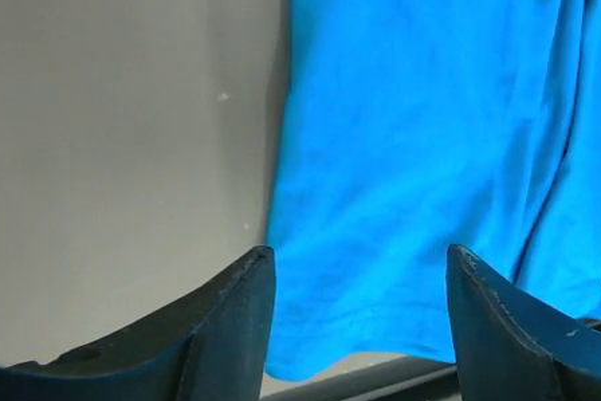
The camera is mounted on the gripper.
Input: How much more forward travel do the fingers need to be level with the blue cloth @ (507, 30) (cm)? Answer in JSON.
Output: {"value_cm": 10.3}
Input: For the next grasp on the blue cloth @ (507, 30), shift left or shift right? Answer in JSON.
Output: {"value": "right"}
